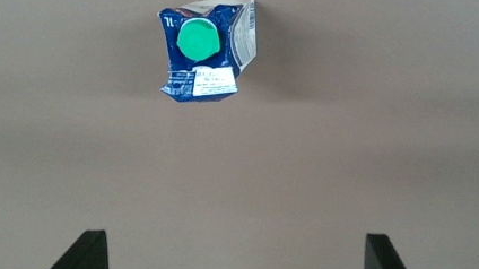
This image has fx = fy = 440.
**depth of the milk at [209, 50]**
Somewhere near 0.346 meters.

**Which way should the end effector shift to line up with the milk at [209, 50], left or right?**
My answer: left.

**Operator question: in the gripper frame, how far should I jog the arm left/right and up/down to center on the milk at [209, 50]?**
Move 0.035 meters to the left and 0.066 meters up.

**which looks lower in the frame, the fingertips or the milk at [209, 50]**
In the frame, the fingertips appear lower than the milk at [209, 50].

